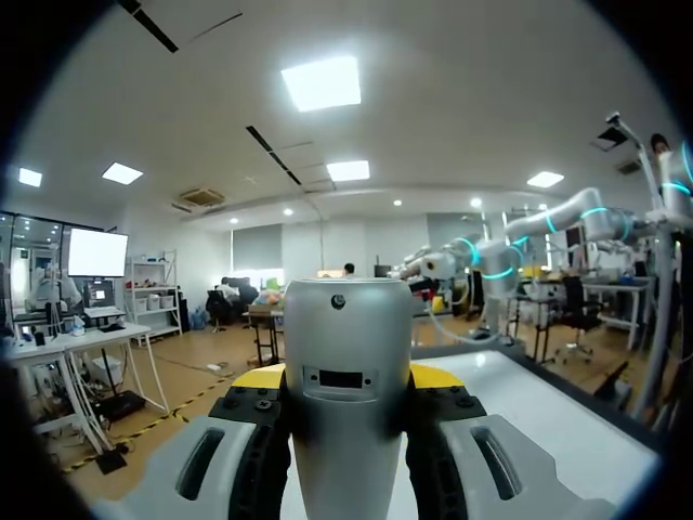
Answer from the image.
I'd like the distance from the camera to the probe near column 347, row 369. Tell me briefly.
0.07 metres from the camera.
I'd like the distance from the camera to point column 207, row 244. Tell me briefly.
5.05 metres from the camera.
I'd like the distance from the camera to point column 417, row 384. Tell me briefly.
0.08 metres from the camera.
I'd like the distance from the camera to point column 219, row 245. Tell me briefly.
5.50 metres from the camera.
